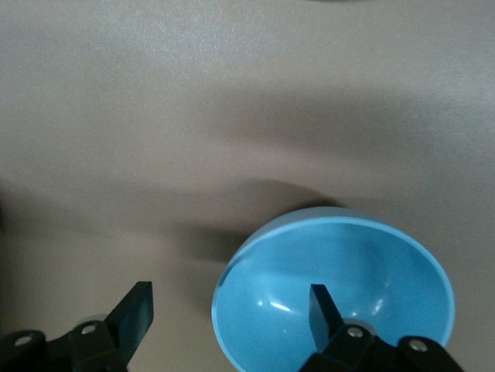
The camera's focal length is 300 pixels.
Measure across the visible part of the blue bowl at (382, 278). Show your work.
Physical size ≈ 12.4 cm
Edge pixels: (213, 305), (440, 265)
Apparent size = √((440 - 213)² + (305 - 265)²) = 230 px
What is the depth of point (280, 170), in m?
0.198
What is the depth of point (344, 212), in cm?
17.0
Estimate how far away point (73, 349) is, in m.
0.097
